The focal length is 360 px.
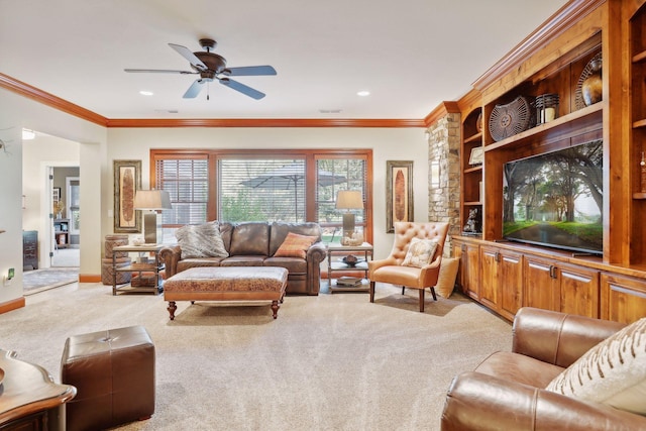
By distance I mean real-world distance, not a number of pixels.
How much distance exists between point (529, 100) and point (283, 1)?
2770 millimetres

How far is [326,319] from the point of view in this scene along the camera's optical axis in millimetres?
3828

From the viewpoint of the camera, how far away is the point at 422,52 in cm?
348

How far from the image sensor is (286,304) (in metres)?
4.43

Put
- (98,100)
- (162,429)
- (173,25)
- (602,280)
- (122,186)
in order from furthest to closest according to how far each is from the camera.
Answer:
(122,186) > (98,100) > (173,25) > (602,280) > (162,429)

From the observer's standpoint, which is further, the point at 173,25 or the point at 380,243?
the point at 380,243

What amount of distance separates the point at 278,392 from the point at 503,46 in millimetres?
3498

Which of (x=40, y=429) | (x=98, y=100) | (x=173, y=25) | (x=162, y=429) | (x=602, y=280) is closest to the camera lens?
(x=40, y=429)

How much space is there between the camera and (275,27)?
2.99 m

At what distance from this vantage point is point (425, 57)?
141 inches

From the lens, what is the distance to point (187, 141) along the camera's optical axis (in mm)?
5996

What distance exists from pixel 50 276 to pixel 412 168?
6466 millimetres

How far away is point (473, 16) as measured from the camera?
2832 mm

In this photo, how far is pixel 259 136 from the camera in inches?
237

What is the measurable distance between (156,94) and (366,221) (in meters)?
3.59

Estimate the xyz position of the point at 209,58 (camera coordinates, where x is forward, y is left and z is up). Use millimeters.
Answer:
(3234, 1009, 1399)

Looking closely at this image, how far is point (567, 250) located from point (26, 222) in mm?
8954

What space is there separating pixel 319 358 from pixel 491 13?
2.96 metres

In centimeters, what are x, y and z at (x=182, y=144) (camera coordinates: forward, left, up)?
(600, 232, 116)

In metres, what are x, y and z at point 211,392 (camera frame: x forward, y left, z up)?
(2.29, 0.70, -1.11)

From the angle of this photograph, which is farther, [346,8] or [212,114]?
[212,114]

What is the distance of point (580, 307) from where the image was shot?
2.61 m

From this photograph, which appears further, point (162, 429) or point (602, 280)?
point (602, 280)
